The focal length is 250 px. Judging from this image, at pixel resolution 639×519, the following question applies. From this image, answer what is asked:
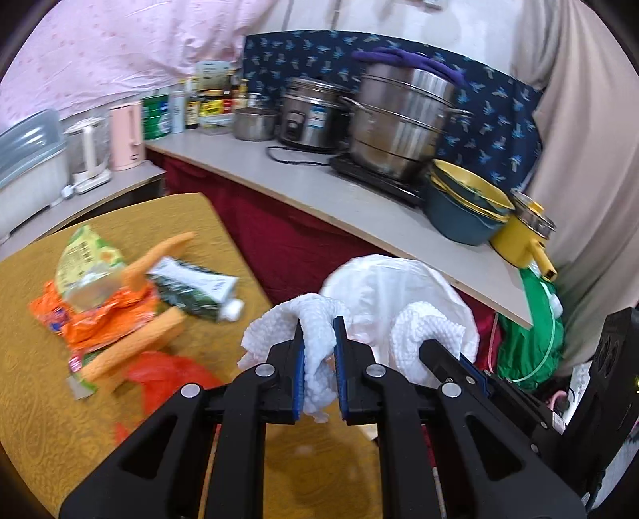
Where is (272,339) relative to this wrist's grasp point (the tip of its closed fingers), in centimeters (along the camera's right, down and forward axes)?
(-2.7, 1.1, 0.3)

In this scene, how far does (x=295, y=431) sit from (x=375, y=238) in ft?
1.171

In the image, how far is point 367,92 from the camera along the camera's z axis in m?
0.517

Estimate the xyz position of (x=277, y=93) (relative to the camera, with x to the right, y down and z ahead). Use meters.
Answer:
(-0.213, -0.826, 1.013)

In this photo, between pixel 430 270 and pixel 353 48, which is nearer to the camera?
pixel 430 270

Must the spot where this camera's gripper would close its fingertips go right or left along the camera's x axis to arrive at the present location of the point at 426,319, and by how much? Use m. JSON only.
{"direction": "right", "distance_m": 0.075}

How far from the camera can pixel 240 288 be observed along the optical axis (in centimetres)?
33.9

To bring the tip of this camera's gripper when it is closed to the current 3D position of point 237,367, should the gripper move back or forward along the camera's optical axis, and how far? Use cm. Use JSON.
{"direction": "forward", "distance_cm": 11.6}

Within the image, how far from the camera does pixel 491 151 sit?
2.090 feet

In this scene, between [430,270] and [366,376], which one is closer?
[366,376]

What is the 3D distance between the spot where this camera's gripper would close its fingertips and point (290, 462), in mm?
174

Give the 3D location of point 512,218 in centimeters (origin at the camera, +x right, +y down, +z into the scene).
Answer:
(50.4, -10.6, 49.2)

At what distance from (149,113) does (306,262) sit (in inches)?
33.88

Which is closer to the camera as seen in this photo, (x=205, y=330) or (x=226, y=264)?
(x=205, y=330)

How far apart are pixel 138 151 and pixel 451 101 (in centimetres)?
101.5

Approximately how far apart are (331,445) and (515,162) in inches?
35.38

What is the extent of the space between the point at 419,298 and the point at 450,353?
0.311 meters

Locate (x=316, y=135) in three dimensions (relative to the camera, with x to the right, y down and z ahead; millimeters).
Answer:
(-14, -419, 763)

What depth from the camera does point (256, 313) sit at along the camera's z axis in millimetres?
312

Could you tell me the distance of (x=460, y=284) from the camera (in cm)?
41.1

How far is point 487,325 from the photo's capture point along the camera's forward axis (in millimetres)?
567

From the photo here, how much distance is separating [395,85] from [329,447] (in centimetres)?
68.0

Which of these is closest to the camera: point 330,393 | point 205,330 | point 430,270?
point 330,393

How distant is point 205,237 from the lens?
0.407 metres

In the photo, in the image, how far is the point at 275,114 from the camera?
0.786m

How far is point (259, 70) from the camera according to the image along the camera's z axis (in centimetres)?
96.1

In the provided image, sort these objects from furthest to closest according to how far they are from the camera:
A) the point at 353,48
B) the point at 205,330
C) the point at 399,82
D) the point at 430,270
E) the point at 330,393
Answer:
the point at 353,48
the point at 399,82
the point at 430,270
the point at 205,330
the point at 330,393
